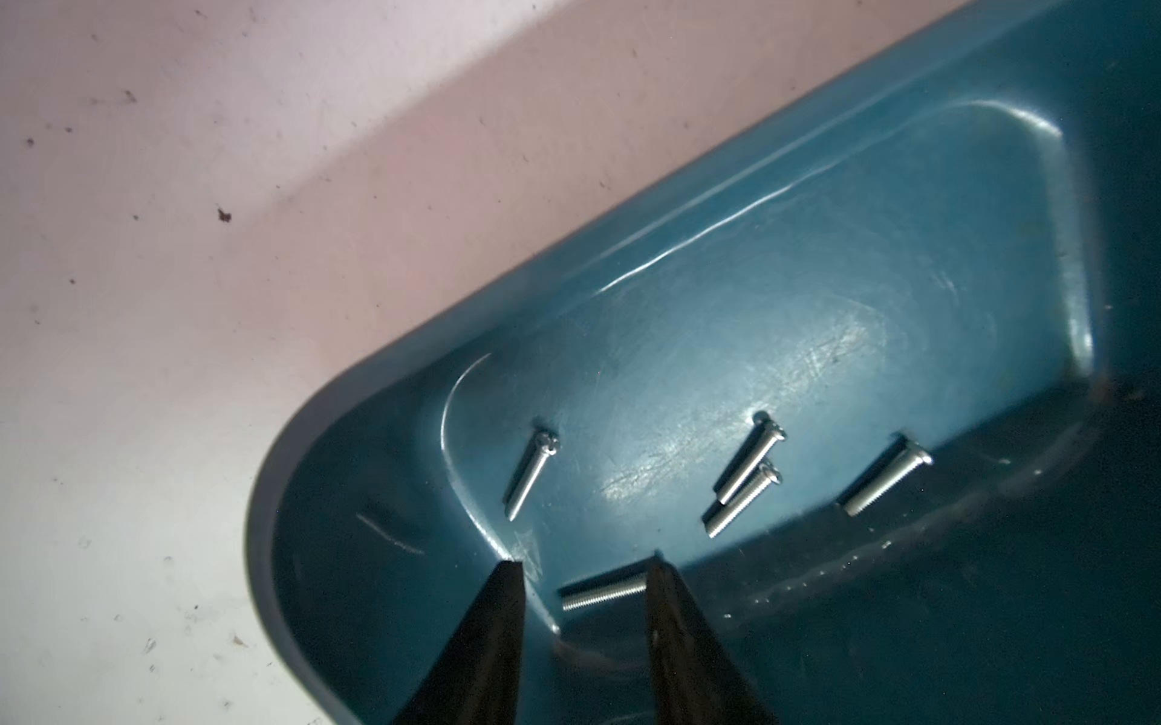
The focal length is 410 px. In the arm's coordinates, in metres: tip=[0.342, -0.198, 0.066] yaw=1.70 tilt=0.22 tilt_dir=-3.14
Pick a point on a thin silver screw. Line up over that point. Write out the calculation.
Thin silver screw: pixel (913, 457)
Going straight down, the gripper lands at: (577, 466)
Error right in the picture ≈ 0.122 m
Error up in the picture ≈ 0.002 m
Picture right, in the arm's axes = (cos(yaw), sin(yaw)) = (cos(1.70), sin(1.70)) = (-0.129, 0.992)
Picture up, in the arm's axes = (-sin(yaw), cos(yaw)) = (-0.992, -0.129)
Move = error right * picture right + error up * picture up = 0.122 * (-0.129, 0.992) + 0.002 * (-0.992, -0.129) = (-0.018, 0.121) m
Goal = tip + move = (0.342, -0.198) + (-0.018, 0.121) = (0.324, -0.077) m
Length of the move = sqrt((-0.018)^2 + 0.121^2) = 0.122 m
Lined up already (within 0.02 m)? 0.122 >= 0.02, so no
